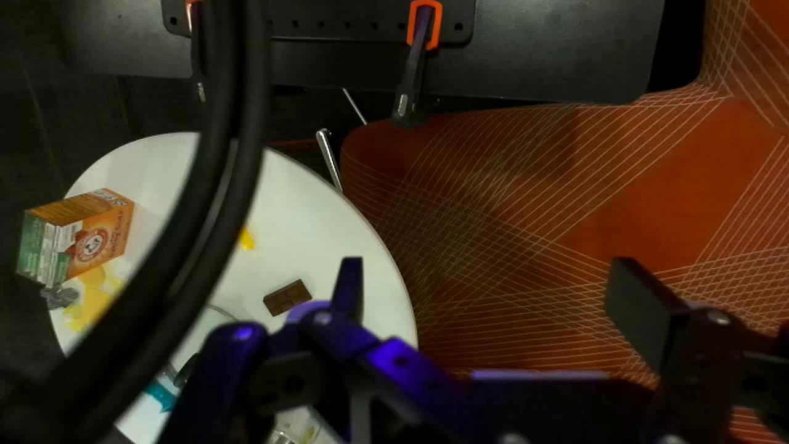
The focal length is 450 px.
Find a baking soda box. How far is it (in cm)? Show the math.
Position in the image: (75, 229)
Edges: (64, 200), (85, 271)
Size in pixels = √((85 - 64)² + (271 - 200)²) = 74 px
Physical size ≈ 9.7 cm
Depth = focal length × physical size / size in pixels = 450 × 9.7 / 74 = 59.0 cm
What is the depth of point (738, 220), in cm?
77.3
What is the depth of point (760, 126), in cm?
73.1
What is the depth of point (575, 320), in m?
0.876
